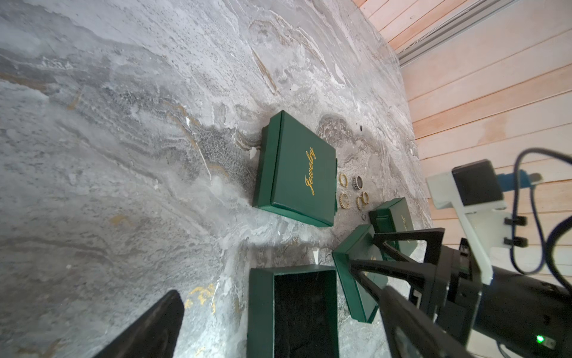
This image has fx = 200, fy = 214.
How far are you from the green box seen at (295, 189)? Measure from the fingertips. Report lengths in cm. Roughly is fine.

9 centimeters.

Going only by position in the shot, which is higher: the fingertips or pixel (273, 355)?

The fingertips.

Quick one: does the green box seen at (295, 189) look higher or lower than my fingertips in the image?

Higher.

